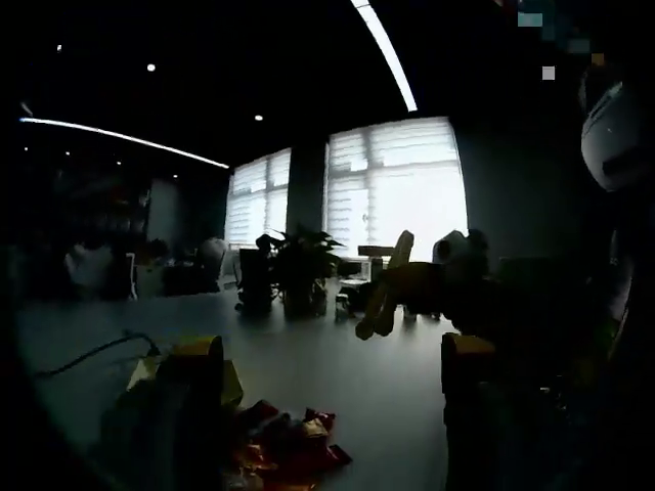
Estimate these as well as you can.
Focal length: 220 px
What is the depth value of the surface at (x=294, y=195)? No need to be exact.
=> Maybe 301 centimetres.
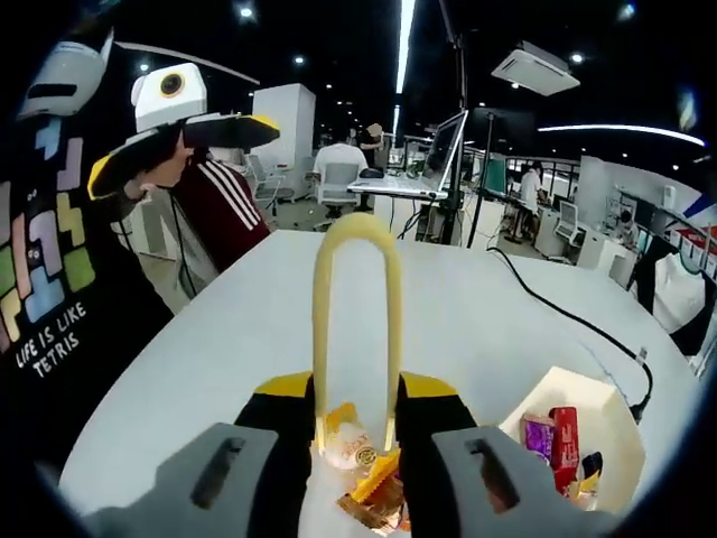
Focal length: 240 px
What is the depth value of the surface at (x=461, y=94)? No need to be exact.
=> Maybe 55 centimetres.
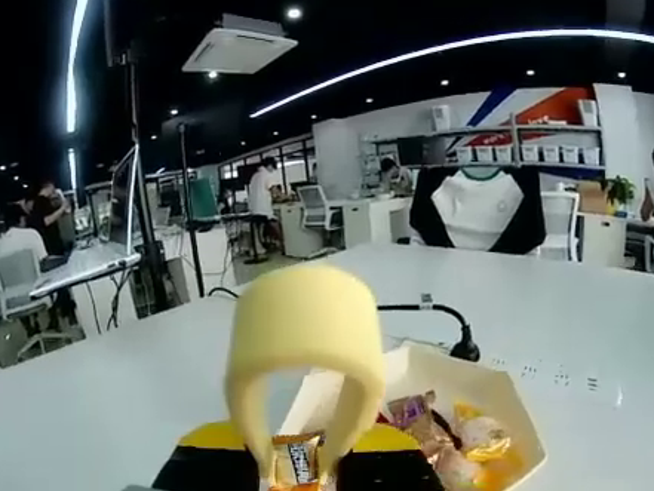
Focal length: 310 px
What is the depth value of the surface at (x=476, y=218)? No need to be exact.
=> Maybe 92 centimetres.
